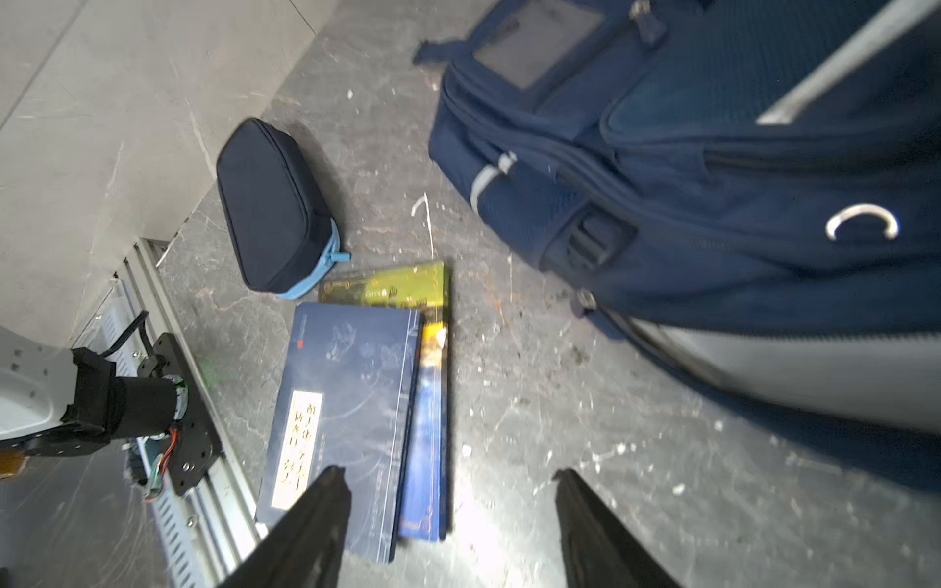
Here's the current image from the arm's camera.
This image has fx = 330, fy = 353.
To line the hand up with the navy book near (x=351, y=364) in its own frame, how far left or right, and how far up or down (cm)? Left: 9.8 cm, down: 9.8 cm.
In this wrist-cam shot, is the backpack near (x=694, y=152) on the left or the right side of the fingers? Right.
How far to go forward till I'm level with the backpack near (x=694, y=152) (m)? Approximately 0.105 m.
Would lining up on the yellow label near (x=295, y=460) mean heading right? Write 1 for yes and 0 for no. 0
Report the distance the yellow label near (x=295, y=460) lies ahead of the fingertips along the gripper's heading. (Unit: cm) Approximately 13.6 cm.
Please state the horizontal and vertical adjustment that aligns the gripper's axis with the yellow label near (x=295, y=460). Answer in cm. Left: 14.4 cm, down: 16.5 cm.
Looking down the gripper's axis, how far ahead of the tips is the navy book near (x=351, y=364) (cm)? Approximately 17.8 cm.
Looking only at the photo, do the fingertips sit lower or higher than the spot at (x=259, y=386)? Lower.
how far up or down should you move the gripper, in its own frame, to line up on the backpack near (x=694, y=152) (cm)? Up: 7.4 cm.
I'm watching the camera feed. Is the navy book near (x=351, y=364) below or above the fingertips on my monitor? Above.
